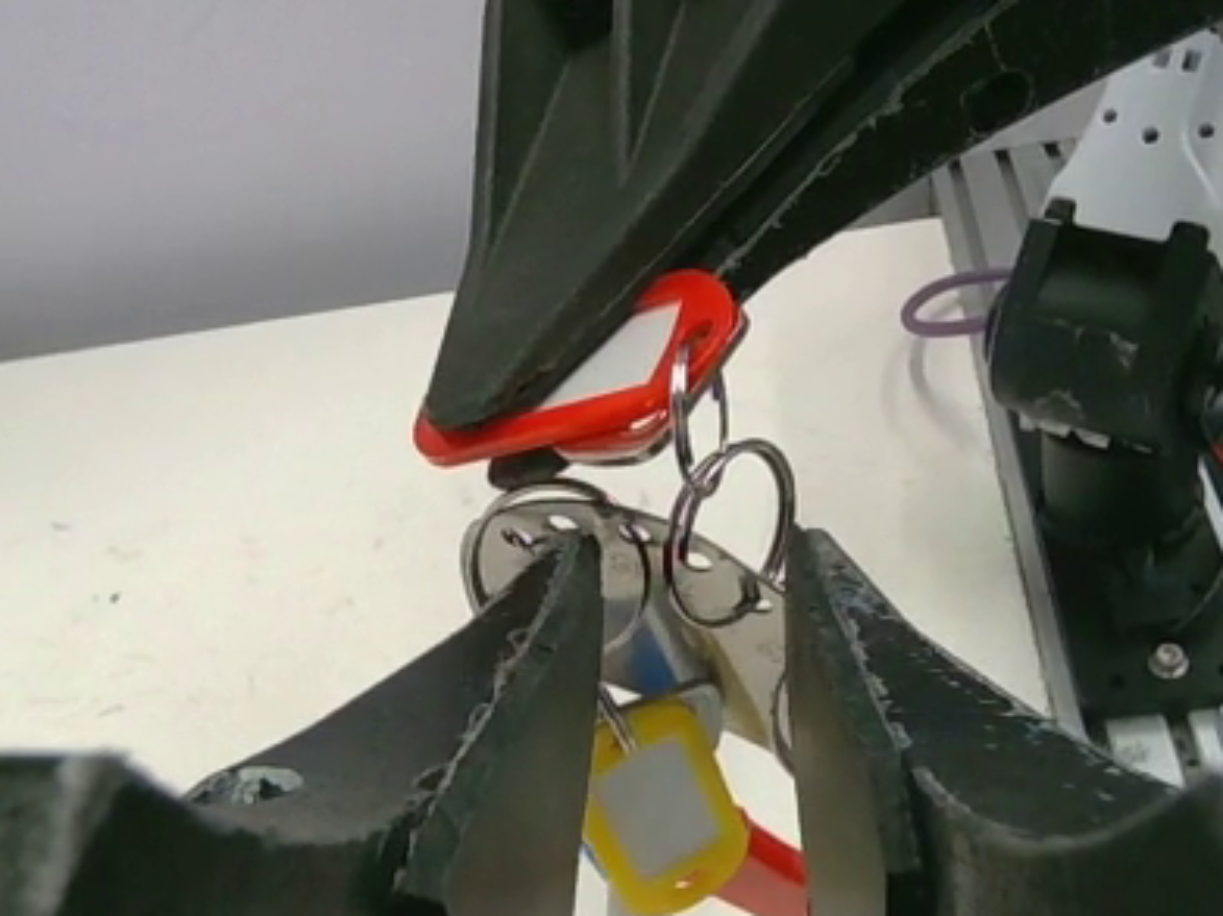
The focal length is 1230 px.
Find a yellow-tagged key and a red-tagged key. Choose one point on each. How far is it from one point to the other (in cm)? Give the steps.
Yellow-tagged key: at (664, 823), depth ≈ 16.7 cm
Red-tagged key: at (608, 407), depth ≈ 13.8 cm
Gap in the image plane ≈ 5.7 cm
Depth gap = 16.7 − 13.8 = 2.9 cm
Straight-line distance = √(gap in the image plane² + depth gap²) = √(5.7² + 2.9²) = 6.4 cm
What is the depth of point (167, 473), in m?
0.68
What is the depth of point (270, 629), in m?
0.57
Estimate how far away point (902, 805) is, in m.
0.07
